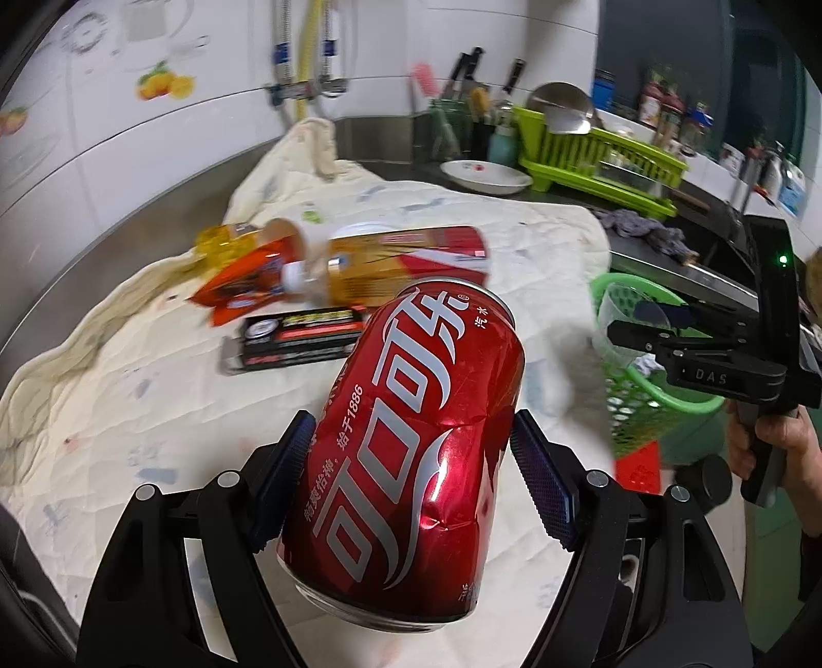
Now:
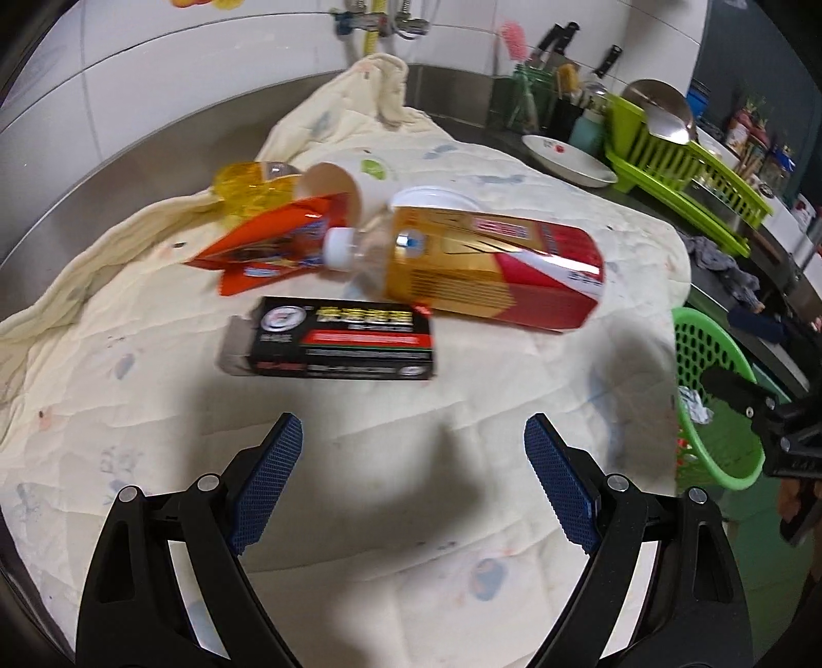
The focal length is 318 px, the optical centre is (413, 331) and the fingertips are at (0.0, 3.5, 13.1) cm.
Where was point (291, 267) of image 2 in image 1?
[263, 297]
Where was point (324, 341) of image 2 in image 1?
[291, 337]
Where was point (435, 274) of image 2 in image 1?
[361, 279]
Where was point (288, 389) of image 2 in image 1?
[271, 376]
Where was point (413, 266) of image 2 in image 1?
[345, 276]
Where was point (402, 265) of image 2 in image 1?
[337, 277]
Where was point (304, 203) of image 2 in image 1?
[263, 247]
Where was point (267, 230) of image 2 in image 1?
[240, 270]
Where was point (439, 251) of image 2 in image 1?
[360, 262]
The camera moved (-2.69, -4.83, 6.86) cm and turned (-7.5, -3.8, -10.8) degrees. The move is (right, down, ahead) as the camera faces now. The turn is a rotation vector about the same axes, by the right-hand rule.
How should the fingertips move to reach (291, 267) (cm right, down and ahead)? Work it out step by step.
Same point in image 1: (263, 297)
Lens distortion: too large to triangulate
Depth by eye ≈ 21.0 cm
Right of the camera ≈ -8.6 cm
Down from the camera ≈ -4.5 cm
Offset = (right, down, depth) − fingertips = (-8.6, -4.5, 21.0) − (0.0, 3.5, 13.1) = (-8.6, -8.0, 7.9) cm
If I closed now, would that point be between the fingertips? no
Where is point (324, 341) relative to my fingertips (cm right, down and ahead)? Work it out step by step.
Same point in image 1: (291, 337)
Lens distortion: small
Without the rotation = (291, 337) rotated by (7.5, 3.8, 10.8) degrees = (318, 275)
Shift in y = 275 − 341 = -66 px
Pixels from centre = 275 − 331 = -56 px
Depth = (focal length × move down − pixels from centre × move ahead) ÷ shift = (318 × (-4.83) − (-56) × 6.86) ÷ (-66) = (-1535.94 − (-384.16)) ÷ (-66) = -1151.78 ÷ (-66) = 17.5 cm
Right of the camera ≈ -5.1 cm
Down from the camera ≈ 0.5 cm
Offset = (right, down, depth) − fingertips = (-5.1, 0.5, 17.5) − (0.0, 3.5, 13.1) = (-5.1, -3.0, 4.4) cm
If I closed now, would that point be between the fingertips? no
